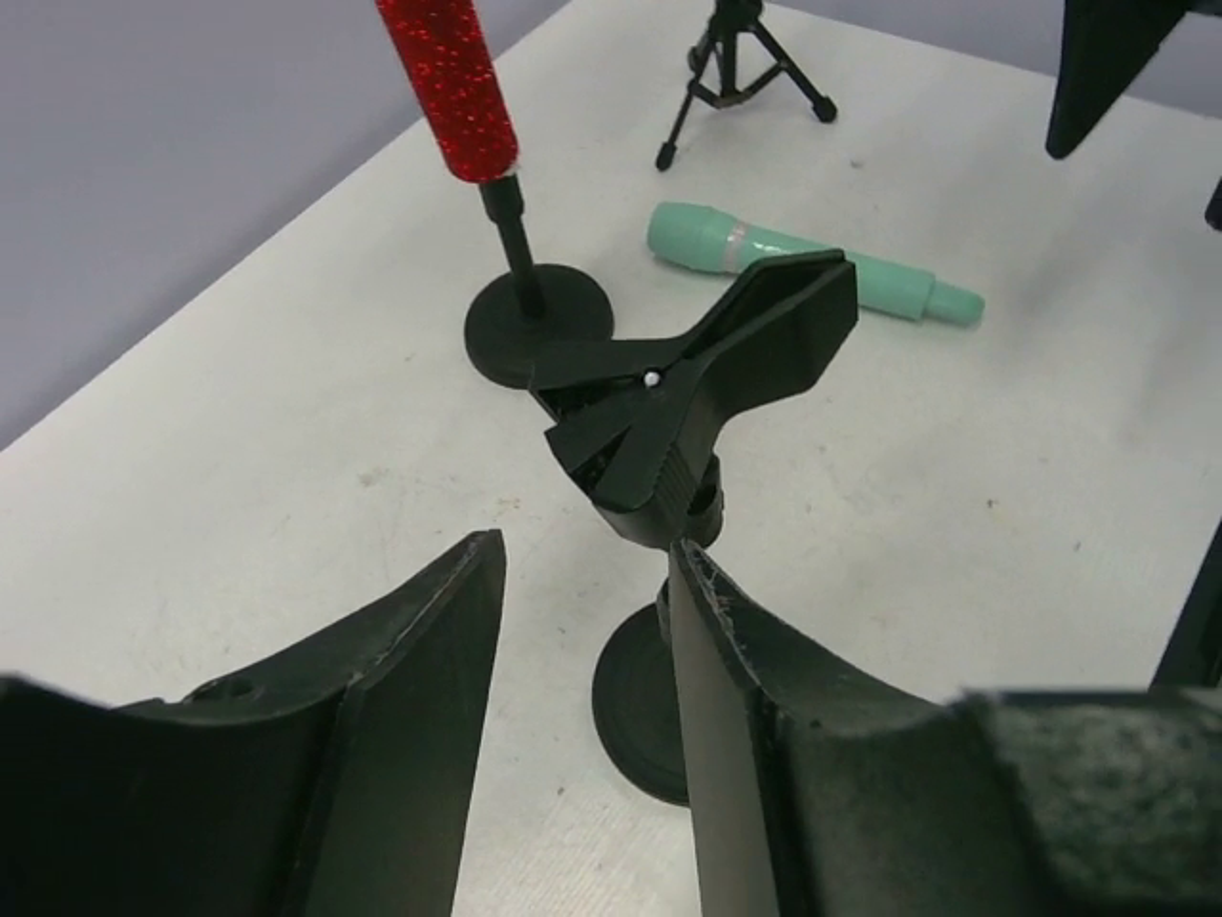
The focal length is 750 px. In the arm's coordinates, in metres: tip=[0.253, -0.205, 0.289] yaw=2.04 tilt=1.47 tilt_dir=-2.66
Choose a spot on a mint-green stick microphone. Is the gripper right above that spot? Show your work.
Mint-green stick microphone: pixel (694, 237)
Where the gripper would land: (663, 800)
Gap right in the picture ~ 0.036 m
Gap up in the picture ~ 0.360 m
Picture right, in the arm's axes = (cos(yaw), sin(yaw)) = (cos(2.04), sin(2.04)) = (-0.452, 0.892)
Picture up, in the arm's axes = (-sin(yaw), cos(yaw)) = (-0.892, -0.452)
Move = gap right * picture right + gap up * picture up = 0.036 * (-0.452, 0.892) + 0.360 * (-0.892, -0.452) = (-0.337, -0.131) m
Goal = tip + move = (0.253, -0.205) + (-0.337, -0.131) = (-0.084, -0.336) m
Distance to move = sqrt((-0.337)**2 + (-0.131)**2) = 0.362 m
Lined up (within 0.02 m)? 0.362 >= 0.02, so no
